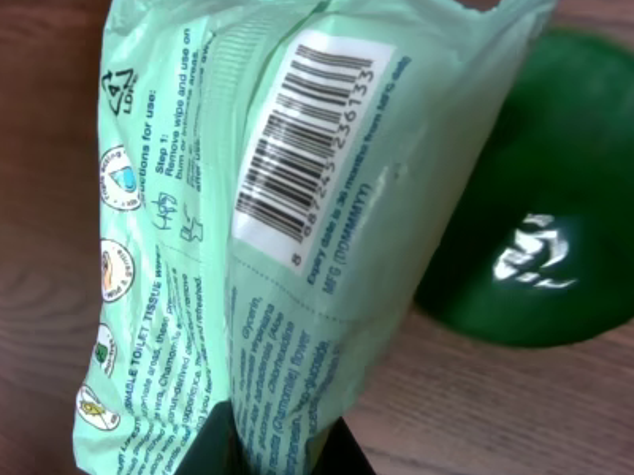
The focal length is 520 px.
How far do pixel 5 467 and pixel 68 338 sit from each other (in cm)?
12.3

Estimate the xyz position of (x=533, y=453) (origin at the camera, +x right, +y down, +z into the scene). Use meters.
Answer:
(0.077, 0.077, 0.187)

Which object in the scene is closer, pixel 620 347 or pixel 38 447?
pixel 620 347

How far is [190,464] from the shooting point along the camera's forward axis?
0.222 feet

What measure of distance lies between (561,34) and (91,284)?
0.256 meters

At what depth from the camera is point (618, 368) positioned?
17.4cm

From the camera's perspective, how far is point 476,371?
19.4 centimetres

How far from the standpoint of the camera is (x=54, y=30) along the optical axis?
0.290 metres

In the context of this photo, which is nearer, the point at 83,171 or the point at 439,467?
the point at 439,467

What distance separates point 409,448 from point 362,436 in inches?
0.80

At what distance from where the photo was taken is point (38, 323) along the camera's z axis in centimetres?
31.1

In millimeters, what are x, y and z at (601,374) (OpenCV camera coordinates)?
(95, 46, 176)

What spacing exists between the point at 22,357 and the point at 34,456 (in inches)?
2.59

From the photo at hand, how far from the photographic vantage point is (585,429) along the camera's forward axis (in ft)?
0.587

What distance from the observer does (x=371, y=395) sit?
21.3 cm

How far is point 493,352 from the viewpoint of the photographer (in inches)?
7.51

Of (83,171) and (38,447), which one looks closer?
(83,171)

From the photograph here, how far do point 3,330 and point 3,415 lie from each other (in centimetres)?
6.0

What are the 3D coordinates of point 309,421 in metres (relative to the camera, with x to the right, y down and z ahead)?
(-0.001, 0.025, 0.069)

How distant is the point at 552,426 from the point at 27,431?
310 millimetres

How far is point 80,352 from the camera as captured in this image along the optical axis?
29.4 centimetres

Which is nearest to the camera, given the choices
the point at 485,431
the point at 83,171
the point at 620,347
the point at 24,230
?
the point at 620,347

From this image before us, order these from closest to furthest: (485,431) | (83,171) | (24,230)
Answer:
1. (485,431)
2. (83,171)
3. (24,230)
